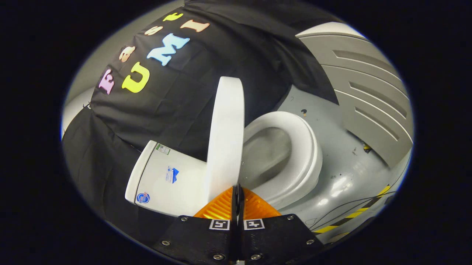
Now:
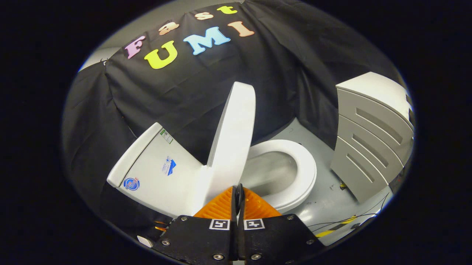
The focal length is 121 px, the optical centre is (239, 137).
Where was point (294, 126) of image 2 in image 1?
[293, 93]
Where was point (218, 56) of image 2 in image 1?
[186, 57]
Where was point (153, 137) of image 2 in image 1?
[151, 154]
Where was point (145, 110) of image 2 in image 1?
[147, 131]
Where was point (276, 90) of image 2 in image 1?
[258, 66]
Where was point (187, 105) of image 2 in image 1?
[181, 111]
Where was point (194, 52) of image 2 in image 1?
[163, 63]
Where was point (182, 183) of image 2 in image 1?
[190, 186]
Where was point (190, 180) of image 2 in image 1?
[197, 182]
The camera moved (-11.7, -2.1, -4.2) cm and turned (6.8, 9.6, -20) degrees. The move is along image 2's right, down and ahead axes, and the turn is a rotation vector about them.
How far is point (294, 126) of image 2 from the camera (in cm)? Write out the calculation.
Same point in image 1: (293, 93)
Lens distortion: too large to triangulate
Depth by eye: about 117.9 cm
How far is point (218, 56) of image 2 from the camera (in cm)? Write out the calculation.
Same point in image 1: (186, 57)
Lens distortion: too large to triangulate
Depth by eye: about 81.6 cm
